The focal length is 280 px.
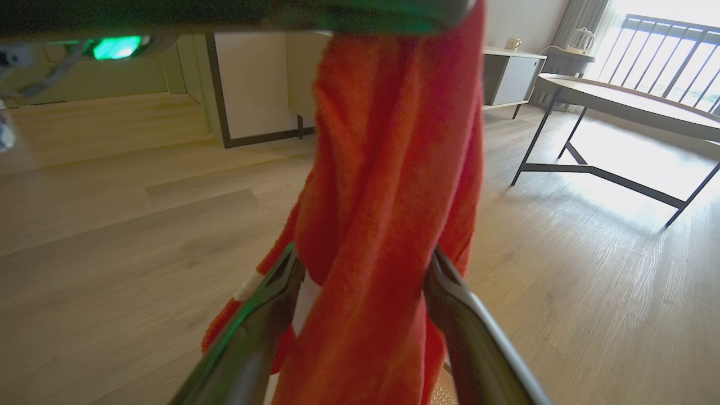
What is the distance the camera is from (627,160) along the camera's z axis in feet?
6.16

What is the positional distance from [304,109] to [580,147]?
6.408ft

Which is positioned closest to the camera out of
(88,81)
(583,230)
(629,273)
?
(629,273)

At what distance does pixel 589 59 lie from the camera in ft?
8.37

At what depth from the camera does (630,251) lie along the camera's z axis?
1.01 metres

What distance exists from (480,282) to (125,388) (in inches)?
33.20

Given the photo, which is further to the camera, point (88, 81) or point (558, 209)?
point (88, 81)

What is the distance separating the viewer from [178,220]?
0.88 meters

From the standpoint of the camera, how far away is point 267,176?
116.5 cm

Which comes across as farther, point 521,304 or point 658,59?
point 658,59

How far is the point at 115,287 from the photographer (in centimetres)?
65.8

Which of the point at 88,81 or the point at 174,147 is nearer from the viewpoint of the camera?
the point at 174,147

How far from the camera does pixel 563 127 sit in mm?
2378

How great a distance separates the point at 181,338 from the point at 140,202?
1.985 feet

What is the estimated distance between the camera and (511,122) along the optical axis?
2.33m

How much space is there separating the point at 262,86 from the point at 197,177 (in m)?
0.55

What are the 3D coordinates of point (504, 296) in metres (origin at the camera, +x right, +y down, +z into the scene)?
(0.406, 0.261, 0.772)

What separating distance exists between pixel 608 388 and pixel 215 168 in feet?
4.64

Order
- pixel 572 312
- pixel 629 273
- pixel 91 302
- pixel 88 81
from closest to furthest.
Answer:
pixel 91 302 → pixel 572 312 → pixel 629 273 → pixel 88 81

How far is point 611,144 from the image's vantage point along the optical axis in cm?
216.4

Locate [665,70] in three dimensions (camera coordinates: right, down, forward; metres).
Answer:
(3.010, -1.295, 2.566)

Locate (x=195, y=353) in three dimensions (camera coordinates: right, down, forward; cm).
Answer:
(-32.4, 30.2, 54.9)

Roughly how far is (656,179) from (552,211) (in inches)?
44.27
